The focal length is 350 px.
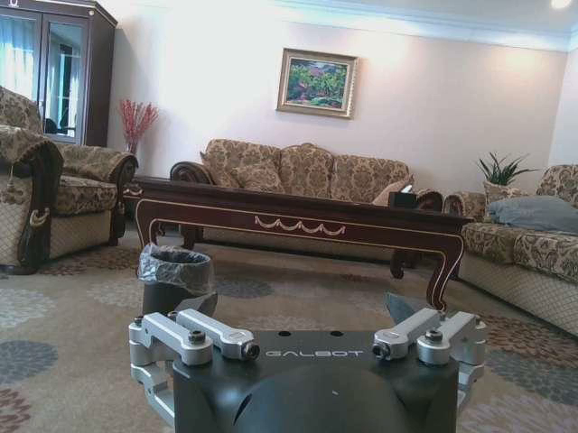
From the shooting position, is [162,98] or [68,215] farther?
[162,98]

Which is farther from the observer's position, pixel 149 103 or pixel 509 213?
pixel 149 103

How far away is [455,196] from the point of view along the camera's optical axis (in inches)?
104.08

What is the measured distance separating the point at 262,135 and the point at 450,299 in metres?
2.522

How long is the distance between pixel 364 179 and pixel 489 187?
1193mm

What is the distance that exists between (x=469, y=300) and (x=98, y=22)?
3.973 metres

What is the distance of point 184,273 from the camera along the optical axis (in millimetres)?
1140

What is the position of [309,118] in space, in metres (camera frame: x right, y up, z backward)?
(0.265, 1.071, -3.784)

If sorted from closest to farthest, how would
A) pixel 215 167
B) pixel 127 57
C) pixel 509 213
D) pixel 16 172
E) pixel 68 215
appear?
pixel 16 172 → pixel 68 215 → pixel 509 213 → pixel 215 167 → pixel 127 57

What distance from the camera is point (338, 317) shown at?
1.561m

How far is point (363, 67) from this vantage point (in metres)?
3.729

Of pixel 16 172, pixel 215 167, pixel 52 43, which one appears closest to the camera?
pixel 16 172

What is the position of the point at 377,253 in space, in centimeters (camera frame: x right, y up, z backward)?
(75.7, -28.8, -286.9)

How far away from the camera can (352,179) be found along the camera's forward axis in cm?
347.5

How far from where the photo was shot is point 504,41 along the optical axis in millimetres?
3698

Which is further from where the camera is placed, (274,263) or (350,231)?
(274,263)

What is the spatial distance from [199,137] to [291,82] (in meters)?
1.145

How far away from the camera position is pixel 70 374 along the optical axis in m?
0.909

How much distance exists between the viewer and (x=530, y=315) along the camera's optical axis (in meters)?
1.950

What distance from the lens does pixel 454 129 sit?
378.0cm

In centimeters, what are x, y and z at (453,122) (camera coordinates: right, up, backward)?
(181.7, 103.6, -377.4)

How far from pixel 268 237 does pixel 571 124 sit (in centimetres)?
332.5

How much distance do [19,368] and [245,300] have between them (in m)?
0.903
